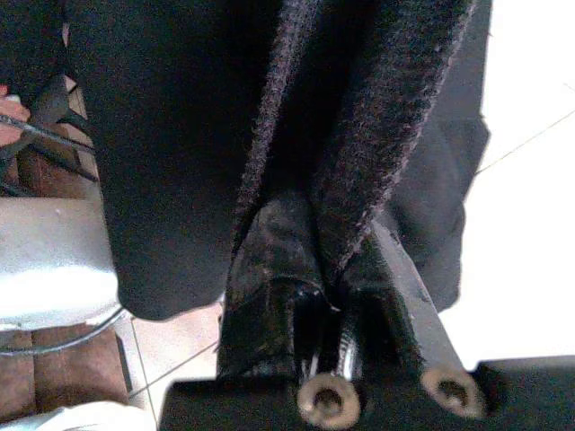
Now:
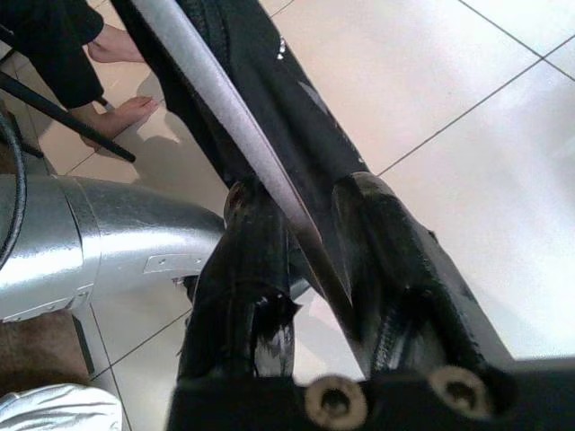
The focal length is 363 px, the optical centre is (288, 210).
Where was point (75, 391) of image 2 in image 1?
[112, 409]
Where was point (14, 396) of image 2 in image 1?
[64, 410]
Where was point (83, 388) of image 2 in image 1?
[121, 406]
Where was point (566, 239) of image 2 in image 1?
out of view
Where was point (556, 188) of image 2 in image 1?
out of view
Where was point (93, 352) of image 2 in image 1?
[133, 371]
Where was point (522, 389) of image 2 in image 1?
on the gripper
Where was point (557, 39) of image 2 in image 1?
out of view
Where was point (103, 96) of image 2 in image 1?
hidden
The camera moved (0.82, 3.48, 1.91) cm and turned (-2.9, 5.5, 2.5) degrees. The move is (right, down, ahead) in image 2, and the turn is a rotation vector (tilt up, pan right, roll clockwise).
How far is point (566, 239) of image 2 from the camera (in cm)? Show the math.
Same point in image 1: out of view, so can't triangulate
Depth ≈ 54.3 cm
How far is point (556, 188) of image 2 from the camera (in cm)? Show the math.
Same point in image 1: out of view, so can't triangulate
Depth ≈ 56.8 cm
